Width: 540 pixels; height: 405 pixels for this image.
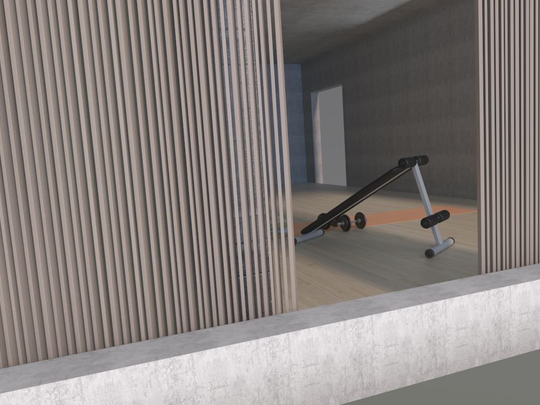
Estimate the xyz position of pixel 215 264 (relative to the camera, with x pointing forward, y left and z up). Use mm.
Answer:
(1745, 198, -227)

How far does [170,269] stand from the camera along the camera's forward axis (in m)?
1.73

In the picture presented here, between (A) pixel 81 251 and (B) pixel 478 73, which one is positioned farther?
(B) pixel 478 73

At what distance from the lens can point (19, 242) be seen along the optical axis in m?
1.52

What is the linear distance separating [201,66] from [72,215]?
2.18 feet

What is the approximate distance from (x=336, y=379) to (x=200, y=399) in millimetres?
497

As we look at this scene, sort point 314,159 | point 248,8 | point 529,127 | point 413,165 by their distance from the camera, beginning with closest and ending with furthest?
point 248,8 < point 529,127 < point 413,165 < point 314,159

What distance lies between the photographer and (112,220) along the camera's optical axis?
160 cm

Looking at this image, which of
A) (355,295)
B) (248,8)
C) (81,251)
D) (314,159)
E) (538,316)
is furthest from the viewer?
(314,159)

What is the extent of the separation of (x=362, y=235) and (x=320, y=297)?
1881 millimetres

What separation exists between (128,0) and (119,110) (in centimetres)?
36

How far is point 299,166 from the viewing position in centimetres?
1143

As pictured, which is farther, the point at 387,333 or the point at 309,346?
the point at 387,333

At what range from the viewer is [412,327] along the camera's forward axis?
5.98 ft

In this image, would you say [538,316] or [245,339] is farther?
[538,316]

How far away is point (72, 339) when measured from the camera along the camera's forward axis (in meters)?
1.60

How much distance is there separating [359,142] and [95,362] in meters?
8.12

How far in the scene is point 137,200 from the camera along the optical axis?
1.63m

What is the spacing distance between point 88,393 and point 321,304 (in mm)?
1516

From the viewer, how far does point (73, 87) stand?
155cm

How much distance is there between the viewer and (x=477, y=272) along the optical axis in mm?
3098

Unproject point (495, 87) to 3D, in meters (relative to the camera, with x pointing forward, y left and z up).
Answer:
(2.14, -1.01, 0.51)

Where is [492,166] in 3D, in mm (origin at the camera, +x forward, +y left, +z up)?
(2166, -1008, 165)
